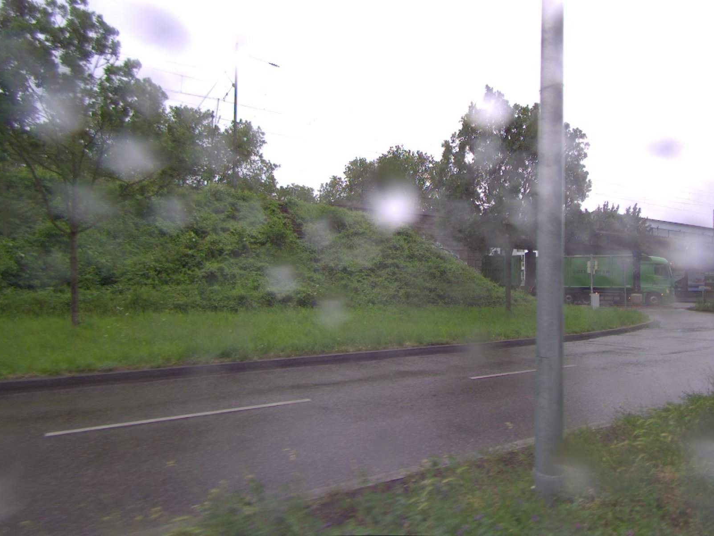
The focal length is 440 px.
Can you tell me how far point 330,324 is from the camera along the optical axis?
12.3 metres

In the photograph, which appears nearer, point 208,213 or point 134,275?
point 134,275

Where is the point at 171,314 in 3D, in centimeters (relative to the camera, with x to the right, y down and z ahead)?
(-564, 135, 1378)

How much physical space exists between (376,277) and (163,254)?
8817mm

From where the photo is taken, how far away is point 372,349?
10206 millimetres

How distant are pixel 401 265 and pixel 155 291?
1142cm

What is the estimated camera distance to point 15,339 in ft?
32.7

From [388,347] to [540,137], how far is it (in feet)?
26.7

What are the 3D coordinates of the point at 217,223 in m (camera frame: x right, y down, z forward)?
(-6.37, -1.98, 20.68)

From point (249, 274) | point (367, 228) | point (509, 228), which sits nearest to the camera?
point (509, 228)

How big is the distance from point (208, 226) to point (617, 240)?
41558 mm

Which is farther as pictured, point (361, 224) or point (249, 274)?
point (361, 224)

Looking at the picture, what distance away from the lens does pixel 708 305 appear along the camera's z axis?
26641 mm

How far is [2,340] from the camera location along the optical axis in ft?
32.6

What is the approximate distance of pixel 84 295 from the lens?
13.8m

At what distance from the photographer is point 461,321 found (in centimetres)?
1466

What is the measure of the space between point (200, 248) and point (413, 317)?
936 centimetres

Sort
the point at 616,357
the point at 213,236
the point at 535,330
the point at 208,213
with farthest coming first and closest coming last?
1. the point at 208,213
2. the point at 213,236
3. the point at 616,357
4. the point at 535,330

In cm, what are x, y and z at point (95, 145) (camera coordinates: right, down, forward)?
(-709, -319, 1246)

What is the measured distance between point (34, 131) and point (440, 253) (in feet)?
68.2

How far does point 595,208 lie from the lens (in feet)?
243

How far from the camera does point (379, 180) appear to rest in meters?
71.9
